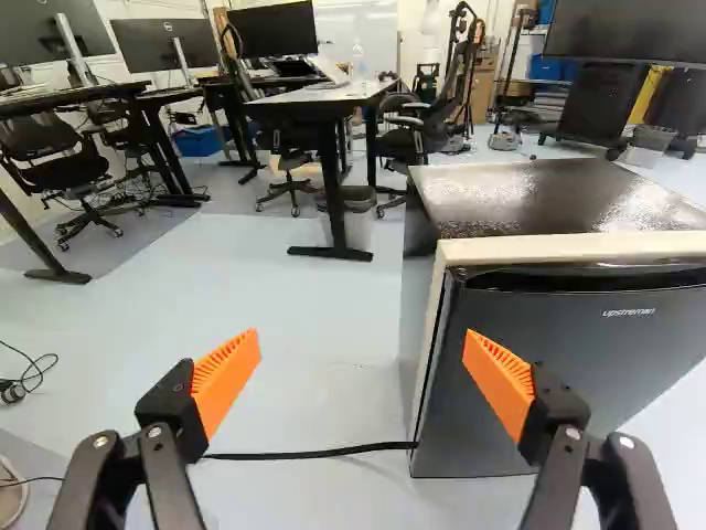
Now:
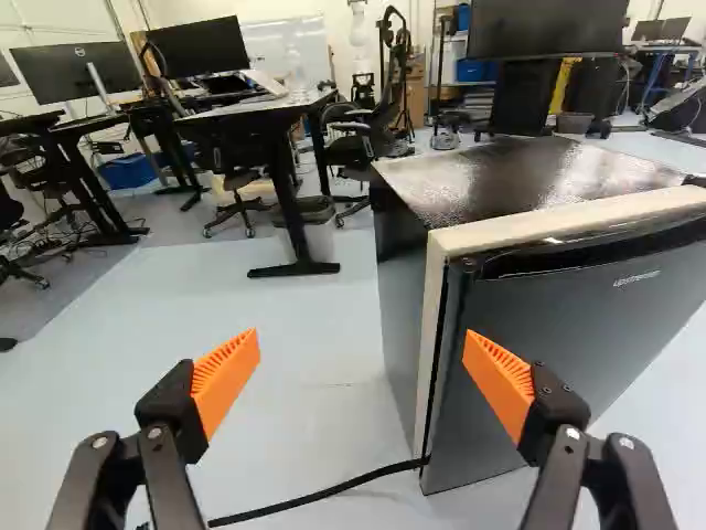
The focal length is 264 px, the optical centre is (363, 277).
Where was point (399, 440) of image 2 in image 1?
[398, 422]
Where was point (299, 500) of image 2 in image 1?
[300, 455]
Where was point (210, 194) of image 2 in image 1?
[265, 171]
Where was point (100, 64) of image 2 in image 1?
[185, 40]
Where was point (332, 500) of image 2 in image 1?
[327, 461]
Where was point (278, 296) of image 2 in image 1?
[311, 275]
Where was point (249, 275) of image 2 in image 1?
[289, 252]
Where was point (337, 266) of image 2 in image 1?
[369, 255]
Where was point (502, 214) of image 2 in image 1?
[513, 234]
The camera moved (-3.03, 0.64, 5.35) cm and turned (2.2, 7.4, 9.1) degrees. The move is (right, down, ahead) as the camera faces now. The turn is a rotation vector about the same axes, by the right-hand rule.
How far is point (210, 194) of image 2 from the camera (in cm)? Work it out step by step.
Same point in image 1: (265, 171)
Lens distortion: small
With the camera's turn undone = (265, 171) rotated by (-2.2, -7.4, -9.1) degrees = (210, 197)
Disparity in y = 197 - 194 = 3 px, too small to triangulate
Estimated depth: about 281.2 cm
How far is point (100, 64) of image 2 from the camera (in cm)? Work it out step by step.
Same point in image 1: (185, 40)
Lens distortion: too large to triangulate
Estimated depth: about 132.7 cm
